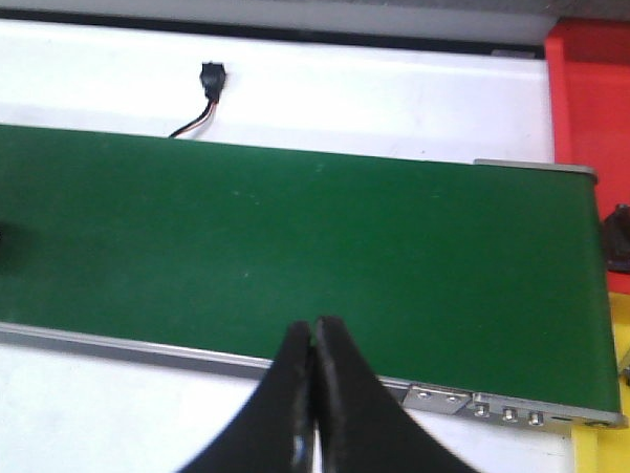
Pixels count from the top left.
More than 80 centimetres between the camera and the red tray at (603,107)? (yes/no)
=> no
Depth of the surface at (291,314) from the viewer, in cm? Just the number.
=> 30.9
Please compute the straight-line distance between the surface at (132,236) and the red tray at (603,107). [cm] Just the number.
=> 39.4
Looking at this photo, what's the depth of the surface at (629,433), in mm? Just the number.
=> 330
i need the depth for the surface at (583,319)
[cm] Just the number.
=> 29.7
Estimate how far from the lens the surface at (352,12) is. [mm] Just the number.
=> 465
